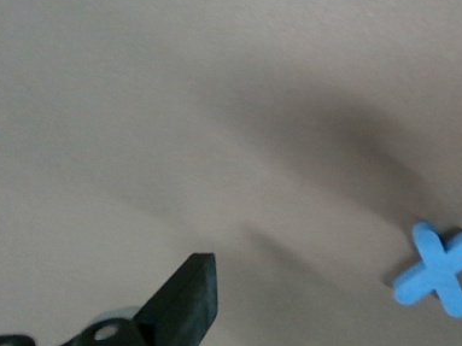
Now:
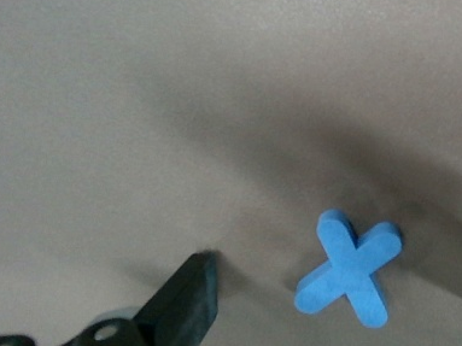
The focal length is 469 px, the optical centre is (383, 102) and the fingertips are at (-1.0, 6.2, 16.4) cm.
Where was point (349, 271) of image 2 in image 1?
[439, 271]
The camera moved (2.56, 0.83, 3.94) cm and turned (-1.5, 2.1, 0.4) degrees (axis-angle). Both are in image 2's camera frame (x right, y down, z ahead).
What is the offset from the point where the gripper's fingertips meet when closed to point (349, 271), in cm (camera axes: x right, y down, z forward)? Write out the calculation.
Same point in image 1: (439, 271)
Lens distortion: small
Corrected for the turn = (439, 271) rotated by (1.5, -2.1, -0.4) degrees = (422, 256)
Shift in x = 422 - 349 = 73 px
Pixels from centre = 422 - 383 = 39 px
Depth = (focal length * move right - pixels from centre * move ahead) / shift = (469 * 2.56 - 39 * 3.94) / 73 = (1200.64 - 153.66) / 73 = 1046.98 / 73 = 14.3 cm
Right of the camera = (x - centre x) * depth / focal length = (349 - 383) * 14.3 / 469 = -1.0 cm
Down from the camera = (y - centre y) * depth / focal length = (271 - 102) * 14.3 / 469 = 5.2 cm
From the fingertips = (right, down, depth) - fingertips = (-1.0, 5.2, 14.3) - (-1.0, 6.2, 16.4) = (0.0, -1.0, -2.1) cm
Between the fingers? maybe
